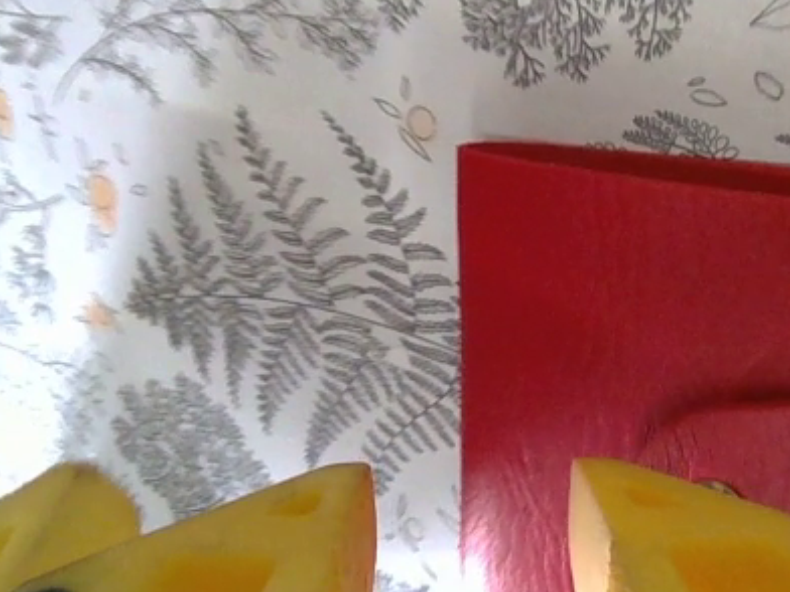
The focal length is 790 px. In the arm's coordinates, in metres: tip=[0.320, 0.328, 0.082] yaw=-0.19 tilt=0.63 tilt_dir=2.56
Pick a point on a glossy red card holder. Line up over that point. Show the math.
Glossy red card holder: pixel (651, 299)
Spot straight below the gripper: (640, 347)
Offset right in the image ~ 0.002 m
Offset up in the image ~ 0.010 m
Image right, in the arm's axes = (cos(yaw), sin(yaw)) = (cos(-0.19), sin(-0.19)) = (0.982, -0.189)
Image up, in the arm's axes = (-sin(yaw), cos(yaw)) = (0.189, 0.982)
Move = offset right * image right + offset up * image up = 0.002 * (0.982, -0.189) + 0.010 * (0.189, 0.982) = (0.004, 0.009) m
Target = tip + move = (0.320, 0.328) + (0.004, 0.009) = (0.324, 0.337) m
Distance to move = sqrt(0.004**2 + 0.009**2) = 0.010 m
Lined up already (within 0.02 m)? 0.010 < 0.02, so yes
